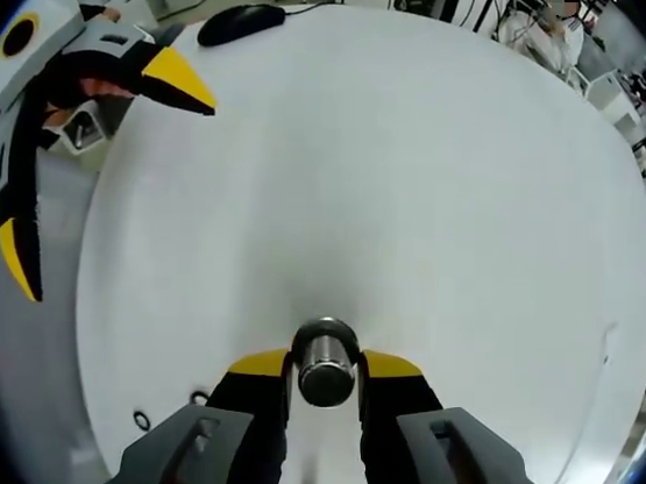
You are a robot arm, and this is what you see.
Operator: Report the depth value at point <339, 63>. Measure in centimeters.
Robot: 18.6 centimeters
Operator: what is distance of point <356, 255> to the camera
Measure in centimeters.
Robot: 14.5 centimeters
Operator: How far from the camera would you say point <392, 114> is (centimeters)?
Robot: 17.1 centimeters
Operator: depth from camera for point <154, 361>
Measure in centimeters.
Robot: 12.7 centimeters
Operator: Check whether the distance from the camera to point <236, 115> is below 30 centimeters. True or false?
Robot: true
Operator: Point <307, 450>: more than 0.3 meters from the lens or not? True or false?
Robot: false
